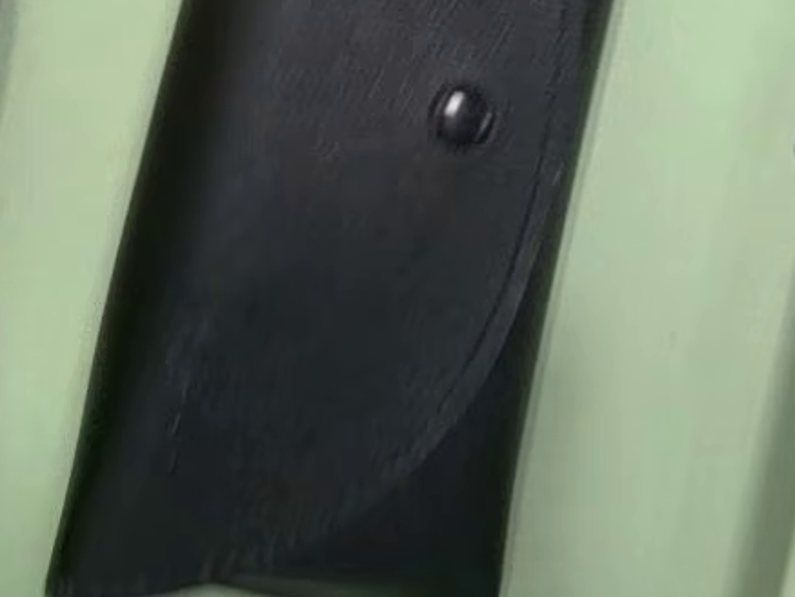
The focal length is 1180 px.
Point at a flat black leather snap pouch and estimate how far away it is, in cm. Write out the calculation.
Pixel: (373, 159)
Endpoints: (166, 66), (577, 156)
Span in pixels = sqrt((577 - 166)^2 + (156 - 66)^2) = 421 px
Actual span: about 6.6 cm
Distance = focal length * actual span / span in pixels = 1180 * 6.6 / 421 = 18.5 cm
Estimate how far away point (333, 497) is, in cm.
17.5
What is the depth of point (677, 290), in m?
0.198
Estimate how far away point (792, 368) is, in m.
0.193
